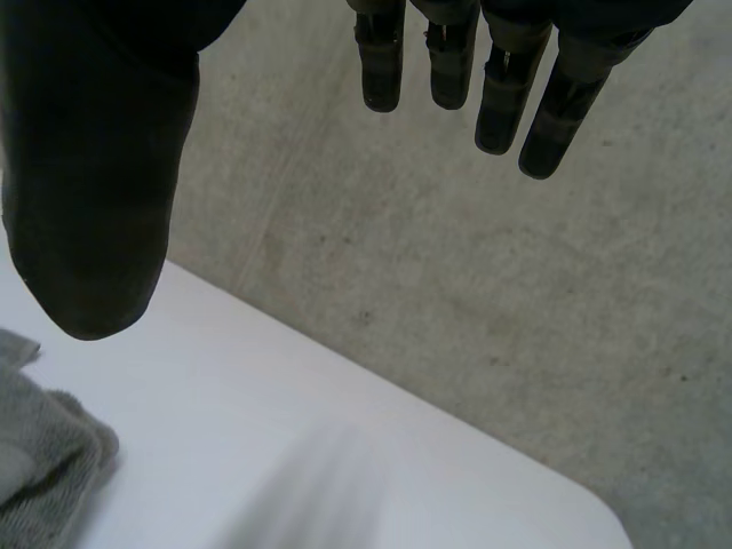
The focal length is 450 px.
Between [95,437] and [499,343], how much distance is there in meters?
0.532

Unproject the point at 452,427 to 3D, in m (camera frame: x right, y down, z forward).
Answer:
(0.133, 0.230, 0.661)

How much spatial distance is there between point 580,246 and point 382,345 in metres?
0.323

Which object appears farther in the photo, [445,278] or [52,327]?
[445,278]

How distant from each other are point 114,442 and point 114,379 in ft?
0.325

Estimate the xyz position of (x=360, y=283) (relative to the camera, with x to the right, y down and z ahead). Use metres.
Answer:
(-0.002, 0.019, 0.702)

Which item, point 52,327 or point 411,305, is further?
point 411,305

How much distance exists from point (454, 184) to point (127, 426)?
50.1 cm

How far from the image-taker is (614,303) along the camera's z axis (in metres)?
0.628

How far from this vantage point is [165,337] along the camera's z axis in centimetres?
53.8

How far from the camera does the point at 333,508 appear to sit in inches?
15.95

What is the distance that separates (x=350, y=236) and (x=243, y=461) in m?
0.377

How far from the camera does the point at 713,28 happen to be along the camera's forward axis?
0.562 meters

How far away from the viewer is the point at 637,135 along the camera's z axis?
59.4 centimetres

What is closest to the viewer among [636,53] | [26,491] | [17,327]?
[26,491]

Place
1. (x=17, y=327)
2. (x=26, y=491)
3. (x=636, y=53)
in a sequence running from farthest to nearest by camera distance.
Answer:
(x=636, y=53)
(x=17, y=327)
(x=26, y=491)

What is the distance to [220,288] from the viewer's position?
753 mm

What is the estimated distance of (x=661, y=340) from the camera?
2.038 ft

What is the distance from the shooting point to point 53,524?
0.836 ft

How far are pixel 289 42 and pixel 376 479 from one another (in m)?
0.612

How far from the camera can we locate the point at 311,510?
0.391 meters

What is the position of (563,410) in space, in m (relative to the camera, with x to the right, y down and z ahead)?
(0.298, 0.206, 0.663)
